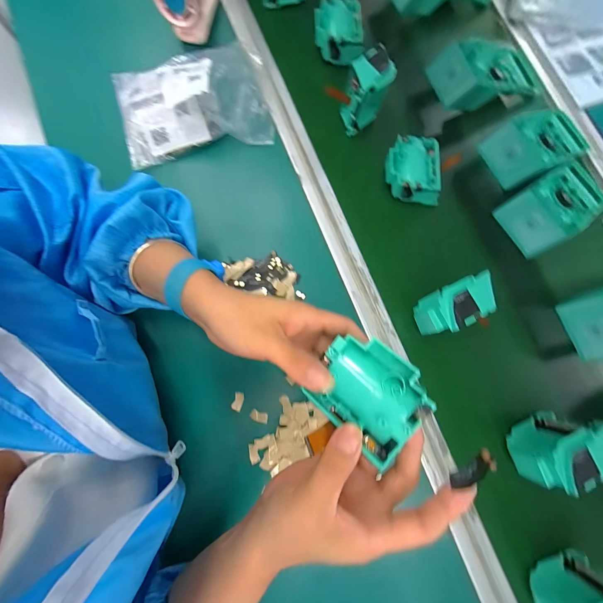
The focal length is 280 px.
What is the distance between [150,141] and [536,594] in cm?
68.9

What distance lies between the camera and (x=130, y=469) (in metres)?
0.219

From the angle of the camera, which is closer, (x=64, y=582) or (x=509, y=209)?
(x=64, y=582)

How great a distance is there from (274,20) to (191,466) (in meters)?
0.677

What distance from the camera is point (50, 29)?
905 mm

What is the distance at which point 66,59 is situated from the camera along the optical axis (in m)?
0.988

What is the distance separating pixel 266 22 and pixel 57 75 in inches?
43.30

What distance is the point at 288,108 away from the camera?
15.59 inches

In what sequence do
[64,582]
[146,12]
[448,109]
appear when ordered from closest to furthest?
[64,582] < [448,109] < [146,12]

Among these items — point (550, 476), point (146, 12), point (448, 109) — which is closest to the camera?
point (550, 476)

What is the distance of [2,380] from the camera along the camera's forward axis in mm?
147

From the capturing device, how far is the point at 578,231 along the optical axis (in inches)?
14.01

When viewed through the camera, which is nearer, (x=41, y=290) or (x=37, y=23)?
(x=41, y=290)

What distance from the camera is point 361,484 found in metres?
0.205

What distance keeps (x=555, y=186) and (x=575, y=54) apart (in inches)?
11.49

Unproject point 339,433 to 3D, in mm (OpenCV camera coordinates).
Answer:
(25, 86, 180)

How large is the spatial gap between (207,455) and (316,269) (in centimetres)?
31.2

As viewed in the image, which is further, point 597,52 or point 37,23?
point 37,23

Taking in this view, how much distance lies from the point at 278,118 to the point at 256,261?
0.214 metres

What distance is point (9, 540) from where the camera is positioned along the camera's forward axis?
0.477 feet

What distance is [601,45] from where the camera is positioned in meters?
0.485

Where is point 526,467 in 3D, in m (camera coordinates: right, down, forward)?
(0.248, 0.183, 0.305)

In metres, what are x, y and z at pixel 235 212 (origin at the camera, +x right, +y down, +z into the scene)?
(-0.107, -0.145, 0.450)
